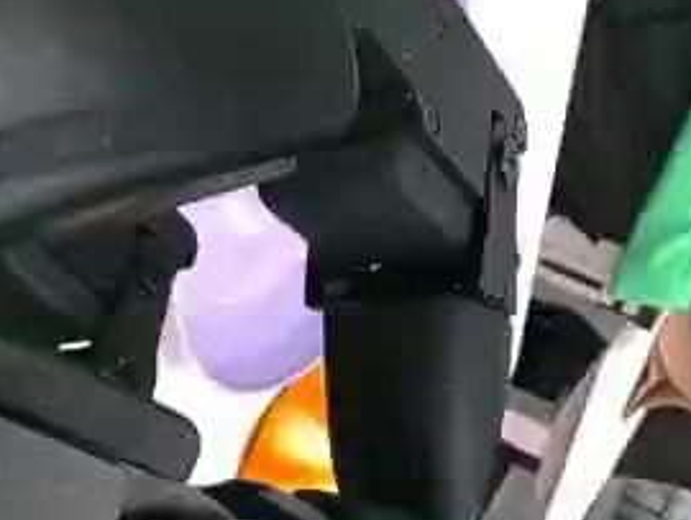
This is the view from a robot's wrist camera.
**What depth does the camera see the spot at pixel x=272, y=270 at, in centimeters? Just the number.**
42.5

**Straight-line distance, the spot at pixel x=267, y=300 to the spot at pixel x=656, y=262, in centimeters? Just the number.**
62.7

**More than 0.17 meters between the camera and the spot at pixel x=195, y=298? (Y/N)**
Y

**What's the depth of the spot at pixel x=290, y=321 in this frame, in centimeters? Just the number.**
43.2

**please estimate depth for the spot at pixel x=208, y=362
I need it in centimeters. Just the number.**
38.2

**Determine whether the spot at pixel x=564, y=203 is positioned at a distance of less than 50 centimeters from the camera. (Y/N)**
N

